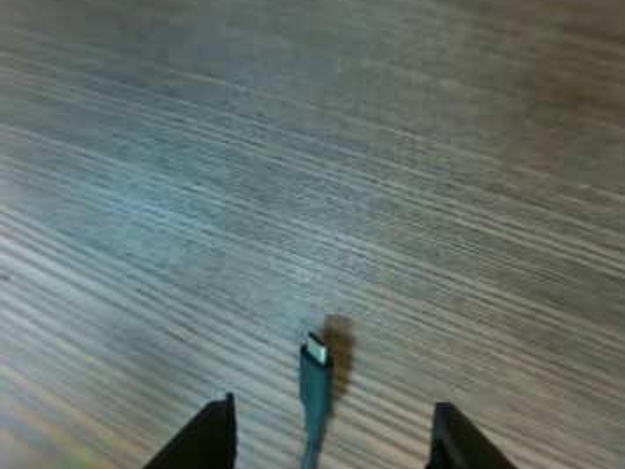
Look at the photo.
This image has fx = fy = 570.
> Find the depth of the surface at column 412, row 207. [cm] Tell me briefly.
It's roughly 14.7 centimetres from the lens.
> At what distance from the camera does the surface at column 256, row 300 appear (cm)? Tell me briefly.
Looks like 18.4 centimetres.
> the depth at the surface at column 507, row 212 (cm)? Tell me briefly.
13.6 centimetres or so.
